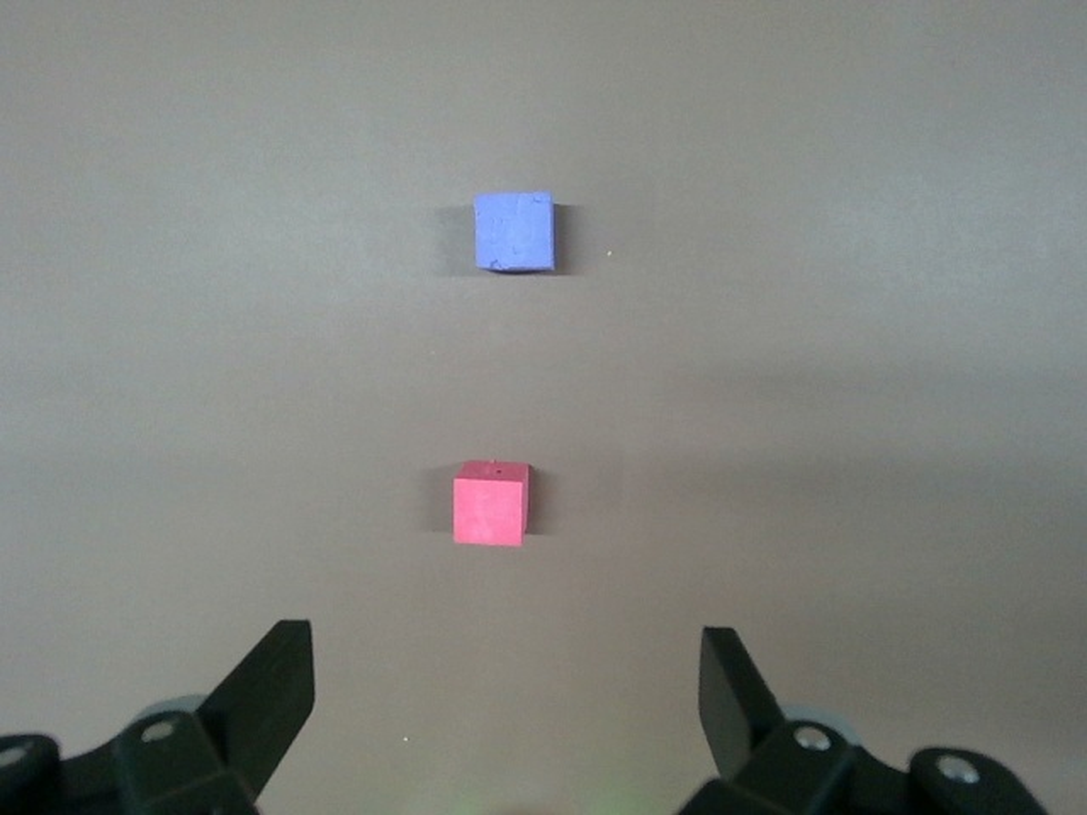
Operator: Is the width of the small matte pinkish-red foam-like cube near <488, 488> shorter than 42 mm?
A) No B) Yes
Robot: A
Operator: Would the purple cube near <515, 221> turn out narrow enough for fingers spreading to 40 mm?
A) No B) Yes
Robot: A
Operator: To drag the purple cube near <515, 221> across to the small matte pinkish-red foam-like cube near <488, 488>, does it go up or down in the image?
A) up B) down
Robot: B
